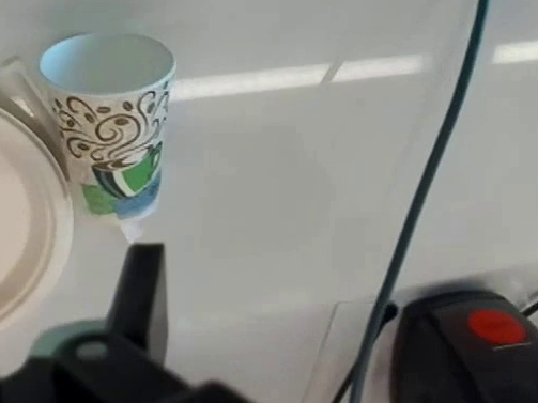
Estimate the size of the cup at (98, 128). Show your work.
Real size ≈ 12.1 cm
Endpoints: (88, 209), (110, 35)
Apparent size = √((110 − 88)² + (209 − 35)²) = 175 px
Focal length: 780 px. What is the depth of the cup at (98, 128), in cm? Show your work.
Distance = focal length × real size ÷ apparent size = 780 × 12.1 ÷ 175 = 53.9 cm
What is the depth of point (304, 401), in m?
0.781
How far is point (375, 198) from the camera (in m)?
0.692
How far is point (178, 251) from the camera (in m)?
0.651
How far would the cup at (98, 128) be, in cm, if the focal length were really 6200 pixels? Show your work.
Distance = focal length × real size ÷ apparent size = 6200 × 12.1 ÷ 175 = 428.7 cm
